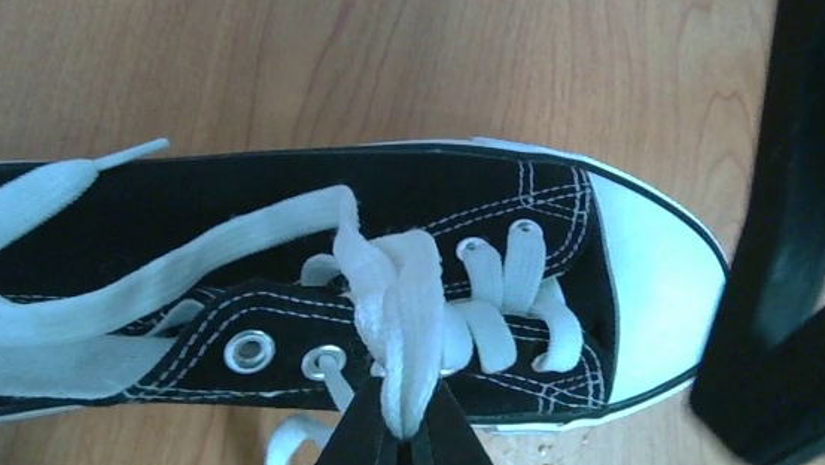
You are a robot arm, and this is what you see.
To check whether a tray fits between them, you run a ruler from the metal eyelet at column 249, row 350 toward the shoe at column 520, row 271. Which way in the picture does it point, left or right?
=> right
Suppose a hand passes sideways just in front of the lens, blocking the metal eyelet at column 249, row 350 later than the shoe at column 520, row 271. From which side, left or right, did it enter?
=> right
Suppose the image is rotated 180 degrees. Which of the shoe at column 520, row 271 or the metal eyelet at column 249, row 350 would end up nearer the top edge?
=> the metal eyelet
